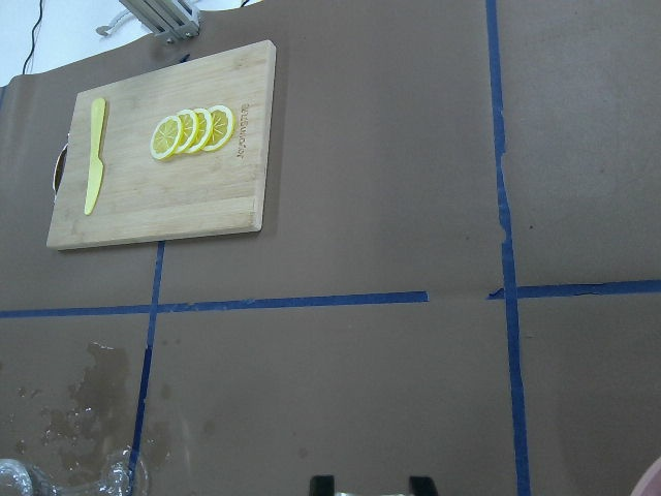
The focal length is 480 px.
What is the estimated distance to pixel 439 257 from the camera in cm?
44.4

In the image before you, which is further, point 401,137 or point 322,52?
point 322,52

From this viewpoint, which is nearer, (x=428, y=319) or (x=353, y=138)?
(x=428, y=319)

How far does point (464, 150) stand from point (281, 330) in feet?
0.836

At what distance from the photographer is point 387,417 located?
1.393 ft

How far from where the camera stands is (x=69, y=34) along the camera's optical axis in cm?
98.3

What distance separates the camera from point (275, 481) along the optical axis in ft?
1.475

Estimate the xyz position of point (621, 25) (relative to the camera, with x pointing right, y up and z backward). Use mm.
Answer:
(264, 202, -433)

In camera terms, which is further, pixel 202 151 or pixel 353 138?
pixel 202 151

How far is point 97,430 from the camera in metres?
0.547

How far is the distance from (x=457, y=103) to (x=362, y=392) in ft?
0.971

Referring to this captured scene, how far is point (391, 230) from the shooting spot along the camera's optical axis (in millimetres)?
470

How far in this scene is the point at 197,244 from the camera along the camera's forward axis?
1.841 feet

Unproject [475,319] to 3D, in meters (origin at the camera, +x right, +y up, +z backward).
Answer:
(0.126, -0.064, -0.417)

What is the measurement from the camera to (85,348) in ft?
1.929

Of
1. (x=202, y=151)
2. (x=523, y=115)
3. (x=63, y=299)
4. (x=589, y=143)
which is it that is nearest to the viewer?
(x=589, y=143)

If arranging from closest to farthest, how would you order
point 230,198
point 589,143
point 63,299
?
point 589,143
point 230,198
point 63,299

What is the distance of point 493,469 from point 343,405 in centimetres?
13.7

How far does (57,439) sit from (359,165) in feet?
1.579

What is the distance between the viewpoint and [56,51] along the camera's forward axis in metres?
0.986

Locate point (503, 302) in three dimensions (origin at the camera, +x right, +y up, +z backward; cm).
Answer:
(14.8, -4.8, -41.2)

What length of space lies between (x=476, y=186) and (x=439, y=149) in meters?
0.055

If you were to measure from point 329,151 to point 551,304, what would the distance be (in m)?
0.270
